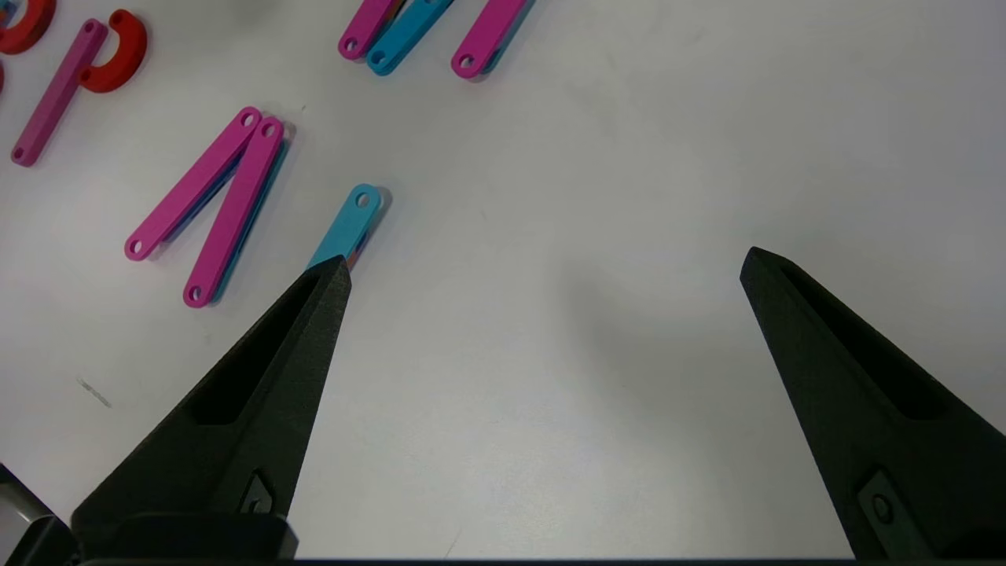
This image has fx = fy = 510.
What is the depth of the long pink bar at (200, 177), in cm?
33.8
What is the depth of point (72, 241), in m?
0.366
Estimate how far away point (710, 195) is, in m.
0.256
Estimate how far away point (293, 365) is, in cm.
9.3
